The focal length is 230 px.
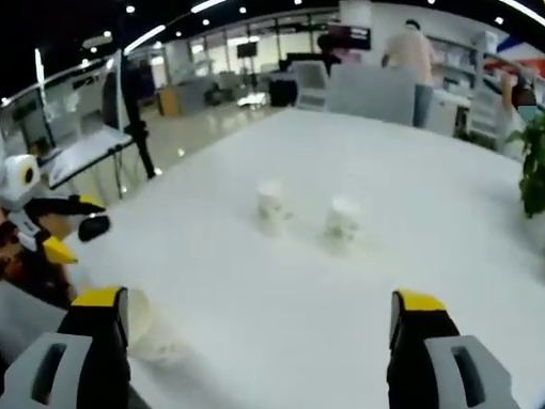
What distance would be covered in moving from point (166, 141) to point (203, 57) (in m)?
2.810

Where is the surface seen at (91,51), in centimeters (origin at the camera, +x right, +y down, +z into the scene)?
(-415.3, -351.4, 303.7)

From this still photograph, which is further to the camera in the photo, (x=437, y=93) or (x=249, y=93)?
(x=249, y=93)

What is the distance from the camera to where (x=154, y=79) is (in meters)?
4.133

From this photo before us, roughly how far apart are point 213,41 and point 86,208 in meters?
5.771

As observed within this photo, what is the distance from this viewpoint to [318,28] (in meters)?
3.919

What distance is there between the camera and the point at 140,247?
1.261ft

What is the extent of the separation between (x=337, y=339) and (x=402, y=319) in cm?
20.2

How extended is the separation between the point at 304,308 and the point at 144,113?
550.4 cm

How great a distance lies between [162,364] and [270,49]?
18.514 feet

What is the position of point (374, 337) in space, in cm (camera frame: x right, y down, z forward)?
(13.0, 16.9, 22.9)

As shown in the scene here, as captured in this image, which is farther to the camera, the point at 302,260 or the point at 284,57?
the point at 284,57

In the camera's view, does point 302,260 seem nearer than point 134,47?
Yes

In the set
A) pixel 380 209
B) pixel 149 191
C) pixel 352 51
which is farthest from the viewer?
pixel 352 51

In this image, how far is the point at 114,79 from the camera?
16.38 inches

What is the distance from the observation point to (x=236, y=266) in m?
0.345

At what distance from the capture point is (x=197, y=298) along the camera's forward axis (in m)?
0.296

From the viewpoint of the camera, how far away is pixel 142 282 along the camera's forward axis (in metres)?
0.315

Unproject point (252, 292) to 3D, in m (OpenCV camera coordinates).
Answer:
(-0.027, 0.125, 0.305)

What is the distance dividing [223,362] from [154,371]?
0.093 metres

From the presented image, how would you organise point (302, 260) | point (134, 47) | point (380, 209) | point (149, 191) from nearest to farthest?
point (302, 260) < point (380, 209) < point (149, 191) < point (134, 47)

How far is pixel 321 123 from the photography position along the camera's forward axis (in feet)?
3.014

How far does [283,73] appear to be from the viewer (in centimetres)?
392.3
